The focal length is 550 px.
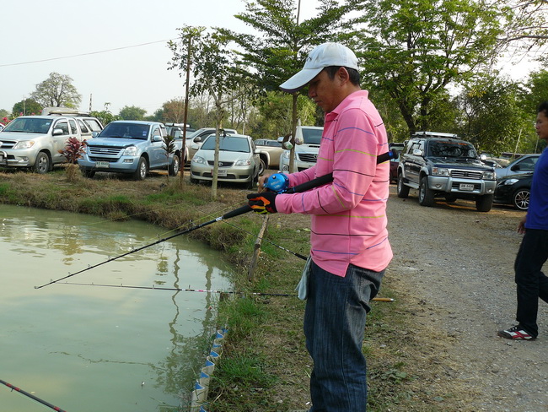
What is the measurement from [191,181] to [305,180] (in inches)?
506

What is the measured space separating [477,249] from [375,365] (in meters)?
5.74

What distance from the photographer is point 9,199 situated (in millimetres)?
12617

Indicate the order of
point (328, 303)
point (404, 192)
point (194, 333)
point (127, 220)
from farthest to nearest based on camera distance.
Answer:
1. point (404, 192)
2. point (127, 220)
3. point (194, 333)
4. point (328, 303)

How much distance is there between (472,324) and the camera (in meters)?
5.17

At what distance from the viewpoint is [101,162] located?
15.5 m

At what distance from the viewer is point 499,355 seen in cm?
443

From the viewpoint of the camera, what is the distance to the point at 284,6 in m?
18.6

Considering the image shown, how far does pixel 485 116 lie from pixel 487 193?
12292mm

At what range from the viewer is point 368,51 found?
83.1 feet

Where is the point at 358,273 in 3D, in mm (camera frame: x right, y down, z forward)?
(381, 302, 2465)

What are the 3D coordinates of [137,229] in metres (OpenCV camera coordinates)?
(-2.73, 0.46, 10.91)

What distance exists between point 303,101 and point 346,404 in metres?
38.9

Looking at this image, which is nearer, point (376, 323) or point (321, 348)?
point (321, 348)

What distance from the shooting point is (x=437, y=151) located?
14.5 m

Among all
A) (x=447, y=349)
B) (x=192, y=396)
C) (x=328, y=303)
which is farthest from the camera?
(x=447, y=349)

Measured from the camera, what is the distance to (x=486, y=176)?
44.5 feet

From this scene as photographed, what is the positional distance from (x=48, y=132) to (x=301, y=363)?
1494cm

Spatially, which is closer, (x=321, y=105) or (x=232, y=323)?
(x=321, y=105)

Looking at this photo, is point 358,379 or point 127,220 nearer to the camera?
point 358,379

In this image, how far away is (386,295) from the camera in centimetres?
596

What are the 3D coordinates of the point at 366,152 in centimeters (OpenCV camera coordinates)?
(40, -23, 236)

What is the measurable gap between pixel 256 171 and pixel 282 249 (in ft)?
28.1
